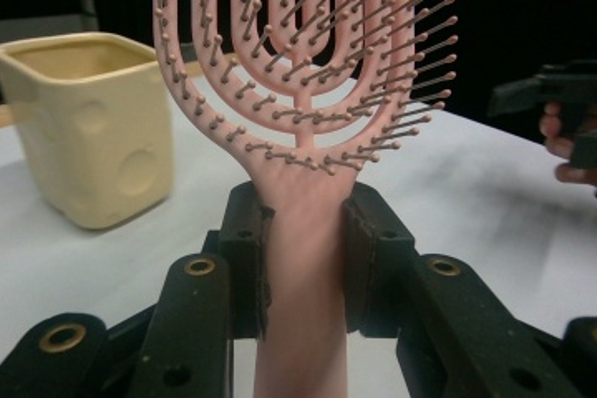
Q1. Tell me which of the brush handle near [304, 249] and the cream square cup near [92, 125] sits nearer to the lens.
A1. The brush handle

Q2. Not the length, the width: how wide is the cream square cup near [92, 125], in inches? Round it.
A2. 4 in

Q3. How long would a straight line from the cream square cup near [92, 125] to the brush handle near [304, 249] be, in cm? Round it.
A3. 16 cm

